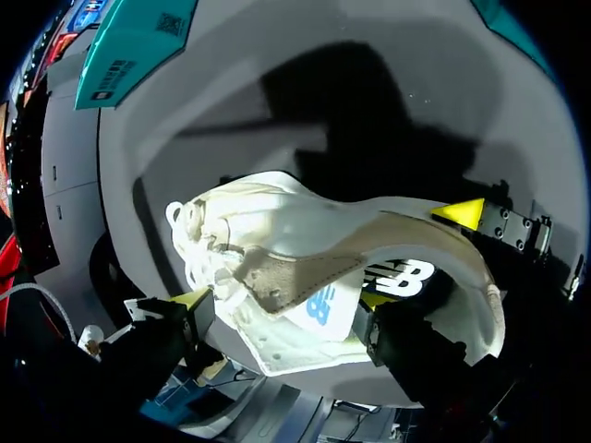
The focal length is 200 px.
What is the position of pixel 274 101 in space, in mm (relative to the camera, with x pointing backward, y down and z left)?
(-156, -111, 13)

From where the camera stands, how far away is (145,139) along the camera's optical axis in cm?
26.0

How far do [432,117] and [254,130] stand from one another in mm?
161

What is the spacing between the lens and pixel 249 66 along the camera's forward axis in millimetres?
152

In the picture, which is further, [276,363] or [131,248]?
[131,248]

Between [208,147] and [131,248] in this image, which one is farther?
[131,248]

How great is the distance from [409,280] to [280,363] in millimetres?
99

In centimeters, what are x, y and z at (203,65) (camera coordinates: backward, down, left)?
(-17.2, -19.7, 10.9)

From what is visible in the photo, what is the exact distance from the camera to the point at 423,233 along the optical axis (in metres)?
0.076

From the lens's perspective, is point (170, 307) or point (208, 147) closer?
point (170, 307)

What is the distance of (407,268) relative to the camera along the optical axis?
0.371 ft

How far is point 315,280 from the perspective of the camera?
7.4cm

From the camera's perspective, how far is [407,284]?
11.3cm

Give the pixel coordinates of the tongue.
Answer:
[336,312]

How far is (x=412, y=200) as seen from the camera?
131 mm

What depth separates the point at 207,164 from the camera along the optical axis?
21.0 centimetres

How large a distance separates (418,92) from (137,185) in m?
0.471

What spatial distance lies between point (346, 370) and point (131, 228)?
22.24 inches
